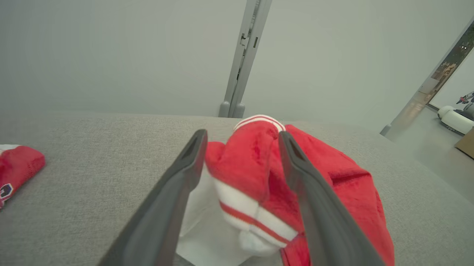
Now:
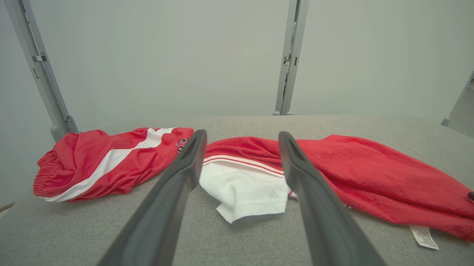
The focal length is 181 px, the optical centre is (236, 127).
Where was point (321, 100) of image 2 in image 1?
[278, 94]
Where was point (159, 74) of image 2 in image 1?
[47, 25]
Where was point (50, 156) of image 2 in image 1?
out of view
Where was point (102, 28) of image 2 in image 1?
out of view
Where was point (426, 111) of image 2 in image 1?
[372, 116]
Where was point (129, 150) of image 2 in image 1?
out of view
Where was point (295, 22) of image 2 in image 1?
out of view
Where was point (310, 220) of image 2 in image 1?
on the gripper
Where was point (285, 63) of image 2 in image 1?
[242, 42]
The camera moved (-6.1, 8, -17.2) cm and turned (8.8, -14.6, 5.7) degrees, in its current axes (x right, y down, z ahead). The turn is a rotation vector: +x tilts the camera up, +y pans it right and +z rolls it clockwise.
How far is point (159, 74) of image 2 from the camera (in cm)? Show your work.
Match in image 1: (47, 25)
Lens distortion: too large to triangulate
Depth by eye ~ 77.1 cm
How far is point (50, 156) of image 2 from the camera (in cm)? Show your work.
Match in image 1: out of view, so can't triangulate
Depth by eye ~ 27.2 cm
